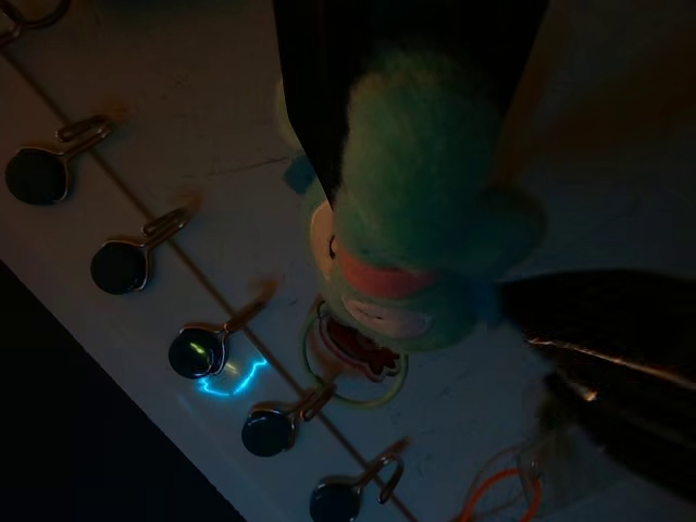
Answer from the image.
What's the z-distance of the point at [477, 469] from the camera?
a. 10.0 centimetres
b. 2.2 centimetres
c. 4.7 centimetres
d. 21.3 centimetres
d. 21.3 centimetres
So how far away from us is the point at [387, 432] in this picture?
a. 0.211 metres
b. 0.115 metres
a. 0.211 metres
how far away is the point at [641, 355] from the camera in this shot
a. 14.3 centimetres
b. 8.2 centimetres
b. 8.2 centimetres
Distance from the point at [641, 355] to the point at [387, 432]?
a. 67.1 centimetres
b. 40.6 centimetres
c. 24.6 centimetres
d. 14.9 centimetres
d. 14.9 centimetres
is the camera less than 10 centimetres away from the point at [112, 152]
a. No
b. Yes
a. No
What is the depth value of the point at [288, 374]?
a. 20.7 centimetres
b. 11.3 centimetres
a. 20.7 centimetres
